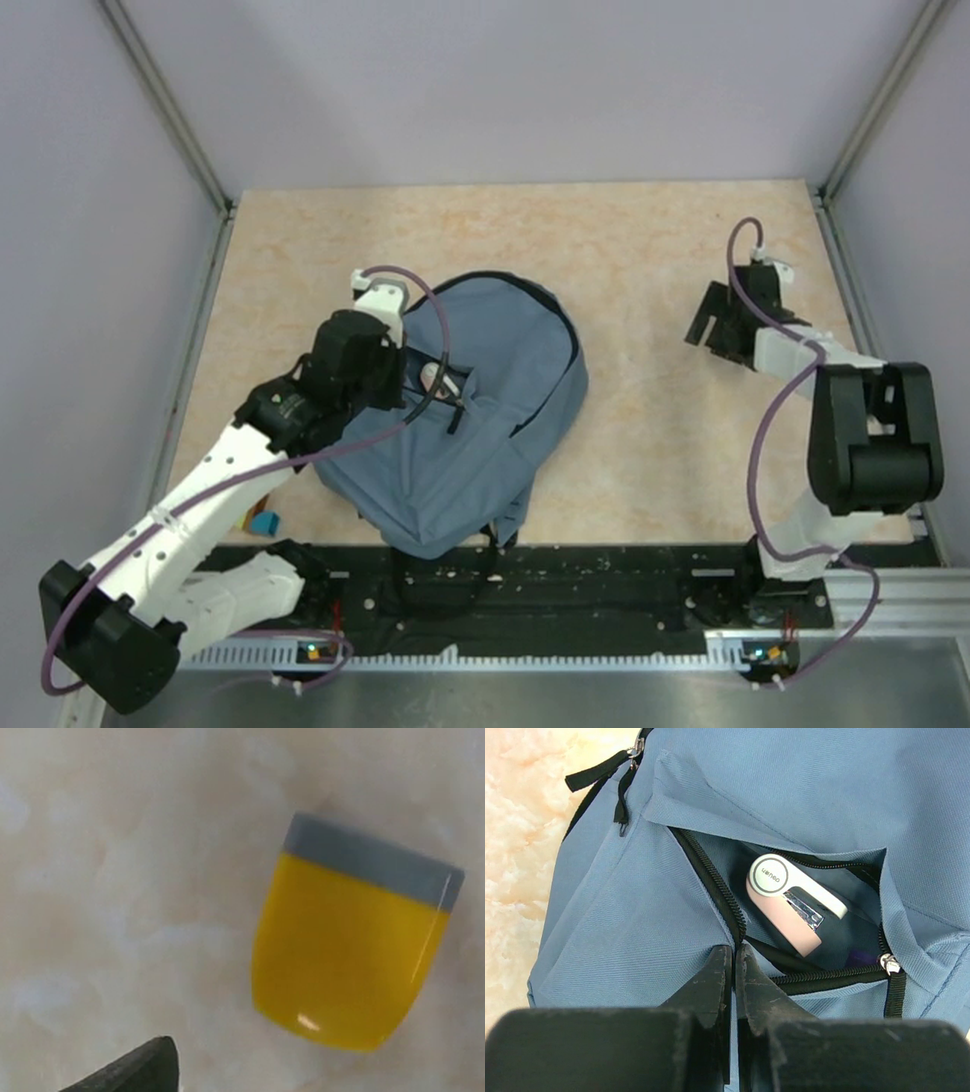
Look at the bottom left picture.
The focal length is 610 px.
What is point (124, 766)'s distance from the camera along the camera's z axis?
177mm

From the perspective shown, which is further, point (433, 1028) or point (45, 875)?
point (45, 875)

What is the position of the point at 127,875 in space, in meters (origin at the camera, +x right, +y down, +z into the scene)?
(-0.031, -0.009, 0.179)

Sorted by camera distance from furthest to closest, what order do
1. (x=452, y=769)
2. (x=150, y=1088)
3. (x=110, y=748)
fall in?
(x=110, y=748)
(x=452, y=769)
(x=150, y=1088)

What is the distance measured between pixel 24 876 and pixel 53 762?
3.3 cm

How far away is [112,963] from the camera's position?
0.182 meters

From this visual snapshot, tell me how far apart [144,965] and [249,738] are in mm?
69

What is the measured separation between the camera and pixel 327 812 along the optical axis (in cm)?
16.3

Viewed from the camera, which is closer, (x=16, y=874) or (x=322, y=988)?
(x=322, y=988)

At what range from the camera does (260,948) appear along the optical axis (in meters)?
0.150

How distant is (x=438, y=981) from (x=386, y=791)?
52mm

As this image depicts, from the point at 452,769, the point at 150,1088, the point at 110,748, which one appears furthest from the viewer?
the point at 110,748

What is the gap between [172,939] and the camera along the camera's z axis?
0.177m

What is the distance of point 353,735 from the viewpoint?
0.160m

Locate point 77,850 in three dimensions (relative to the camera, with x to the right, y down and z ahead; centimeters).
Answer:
(-4.5, -1.6, 18.2)

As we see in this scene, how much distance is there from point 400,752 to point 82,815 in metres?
0.089

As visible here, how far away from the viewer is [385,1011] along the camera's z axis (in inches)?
5.59

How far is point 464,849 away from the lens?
15.4 cm

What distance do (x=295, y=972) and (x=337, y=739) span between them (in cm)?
6.2

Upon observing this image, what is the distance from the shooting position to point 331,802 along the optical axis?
162 millimetres

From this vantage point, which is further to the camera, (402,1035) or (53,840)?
(53,840)

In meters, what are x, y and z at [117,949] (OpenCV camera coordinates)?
(-0.034, 0.012, 0.181)

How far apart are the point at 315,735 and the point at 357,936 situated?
0.056 m
